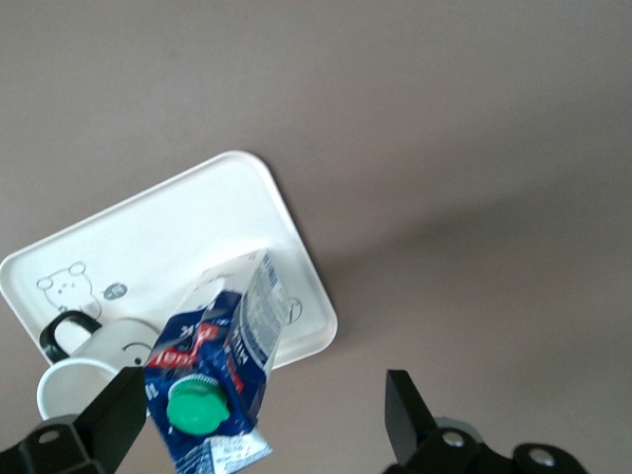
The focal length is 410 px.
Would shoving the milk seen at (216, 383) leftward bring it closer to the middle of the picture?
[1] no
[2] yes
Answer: [1]
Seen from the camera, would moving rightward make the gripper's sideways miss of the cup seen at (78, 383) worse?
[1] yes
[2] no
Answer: [1]
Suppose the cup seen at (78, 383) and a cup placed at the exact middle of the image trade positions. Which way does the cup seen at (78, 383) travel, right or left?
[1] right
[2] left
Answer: [1]
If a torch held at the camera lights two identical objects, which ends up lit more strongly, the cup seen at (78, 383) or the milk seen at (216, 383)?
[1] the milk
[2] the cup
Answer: [1]
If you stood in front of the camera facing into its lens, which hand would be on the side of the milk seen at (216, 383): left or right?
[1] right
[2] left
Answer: [1]
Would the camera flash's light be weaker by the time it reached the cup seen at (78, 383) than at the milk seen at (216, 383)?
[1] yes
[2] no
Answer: [1]
